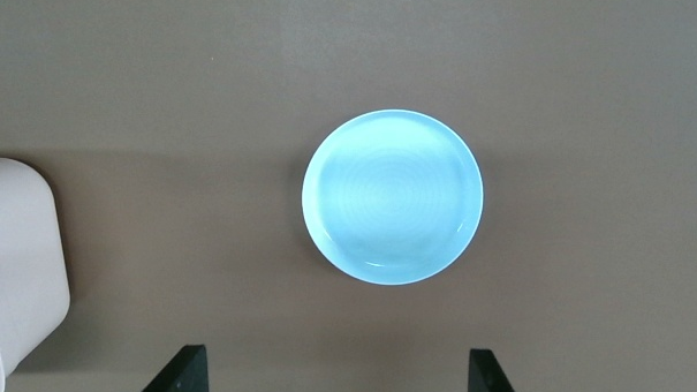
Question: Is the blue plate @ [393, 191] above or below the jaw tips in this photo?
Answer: above

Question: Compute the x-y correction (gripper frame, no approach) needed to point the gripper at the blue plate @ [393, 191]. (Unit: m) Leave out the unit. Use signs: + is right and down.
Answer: [0.037, -0.029]

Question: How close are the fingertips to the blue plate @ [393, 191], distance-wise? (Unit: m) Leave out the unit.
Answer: 0.312

